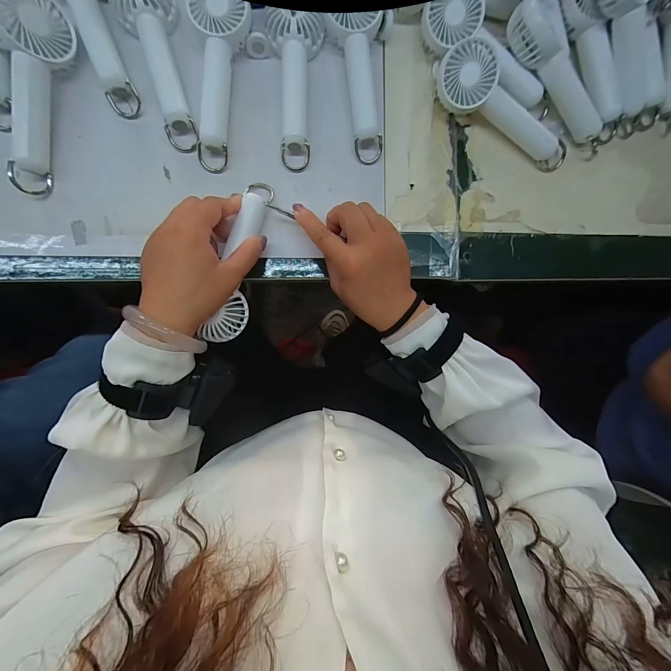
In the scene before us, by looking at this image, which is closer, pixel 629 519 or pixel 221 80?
pixel 221 80

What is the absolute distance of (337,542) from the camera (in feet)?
0.622

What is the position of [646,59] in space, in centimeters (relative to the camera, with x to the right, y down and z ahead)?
(33.3, -29.5, 32.5)

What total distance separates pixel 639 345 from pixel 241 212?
0.580 meters

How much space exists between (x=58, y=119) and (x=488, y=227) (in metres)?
0.448

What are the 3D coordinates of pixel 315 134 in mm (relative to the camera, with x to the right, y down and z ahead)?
(-20, -209, 316)

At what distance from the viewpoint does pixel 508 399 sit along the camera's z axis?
28.5cm

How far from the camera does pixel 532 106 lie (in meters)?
0.322

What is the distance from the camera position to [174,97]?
0.954ft

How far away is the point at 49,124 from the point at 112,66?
0.266ft

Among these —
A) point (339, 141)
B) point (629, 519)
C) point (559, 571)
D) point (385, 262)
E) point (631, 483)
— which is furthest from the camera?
point (629, 519)

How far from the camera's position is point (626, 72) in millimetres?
322

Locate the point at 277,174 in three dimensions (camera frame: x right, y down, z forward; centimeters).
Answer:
(-6.1, -17.0, 32.0)

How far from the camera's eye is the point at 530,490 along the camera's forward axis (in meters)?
0.259

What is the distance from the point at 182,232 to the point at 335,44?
25.9 cm

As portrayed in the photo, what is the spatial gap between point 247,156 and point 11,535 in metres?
0.387

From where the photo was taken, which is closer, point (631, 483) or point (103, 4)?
point (103, 4)

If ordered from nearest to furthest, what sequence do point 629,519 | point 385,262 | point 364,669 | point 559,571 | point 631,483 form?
point 364,669 → point 559,571 → point 385,262 → point 631,483 → point 629,519

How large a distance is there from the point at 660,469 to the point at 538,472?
0.339 m

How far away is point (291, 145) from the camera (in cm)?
30.5

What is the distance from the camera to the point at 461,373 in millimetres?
291

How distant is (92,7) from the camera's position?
0.281m
